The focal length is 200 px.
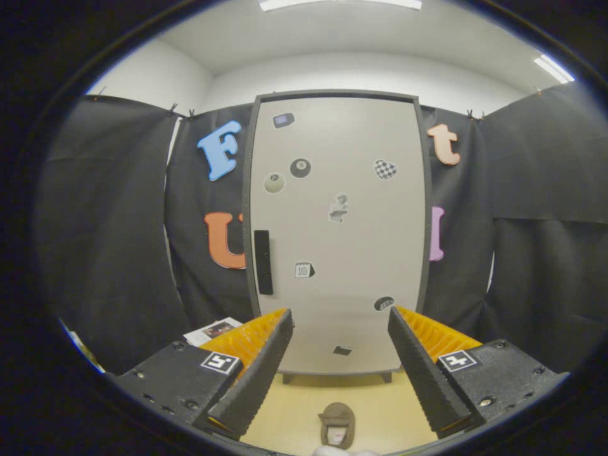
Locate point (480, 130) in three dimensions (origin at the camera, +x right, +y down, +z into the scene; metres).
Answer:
(0.895, -0.614, 0.631)

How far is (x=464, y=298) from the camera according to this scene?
72.4cm

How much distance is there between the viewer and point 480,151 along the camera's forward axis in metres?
0.652

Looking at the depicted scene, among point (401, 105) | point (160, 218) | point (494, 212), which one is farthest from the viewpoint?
point (160, 218)

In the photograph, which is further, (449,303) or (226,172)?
(226,172)

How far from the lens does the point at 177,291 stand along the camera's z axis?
1.029 meters

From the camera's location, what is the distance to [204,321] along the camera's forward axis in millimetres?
1038

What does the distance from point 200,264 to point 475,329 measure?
5.306ft

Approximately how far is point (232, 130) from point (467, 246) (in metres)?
1.422

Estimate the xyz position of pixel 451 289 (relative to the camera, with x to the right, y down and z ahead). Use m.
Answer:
(0.694, 0.347, 0.748)

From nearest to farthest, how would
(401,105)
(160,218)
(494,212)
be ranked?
(401,105) → (494,212) → (160,218)

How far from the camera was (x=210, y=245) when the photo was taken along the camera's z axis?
1.020 meters

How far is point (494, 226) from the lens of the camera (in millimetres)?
662

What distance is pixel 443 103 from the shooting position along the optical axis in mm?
752

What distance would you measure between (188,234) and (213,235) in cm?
18.2

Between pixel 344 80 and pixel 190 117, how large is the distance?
1.076 m

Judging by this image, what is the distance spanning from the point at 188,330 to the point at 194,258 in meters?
0.590

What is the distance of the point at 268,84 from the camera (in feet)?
3.454

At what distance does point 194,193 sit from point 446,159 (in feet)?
4.400

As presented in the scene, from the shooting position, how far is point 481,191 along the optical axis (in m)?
0.674

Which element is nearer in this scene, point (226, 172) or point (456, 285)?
point (456, 285)

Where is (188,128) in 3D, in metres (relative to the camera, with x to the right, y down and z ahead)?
(-0.827, -0.763, 1.058)

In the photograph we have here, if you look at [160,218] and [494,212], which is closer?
[494,212]
